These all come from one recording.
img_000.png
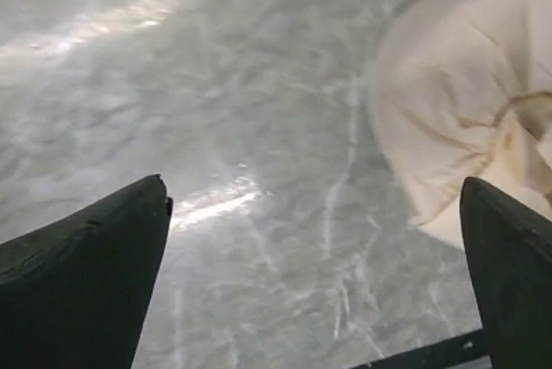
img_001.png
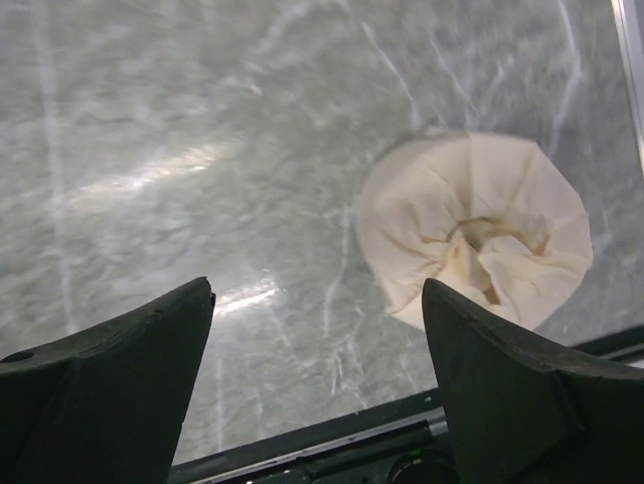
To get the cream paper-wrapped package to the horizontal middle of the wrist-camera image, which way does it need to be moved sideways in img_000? left
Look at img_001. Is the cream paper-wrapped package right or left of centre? right
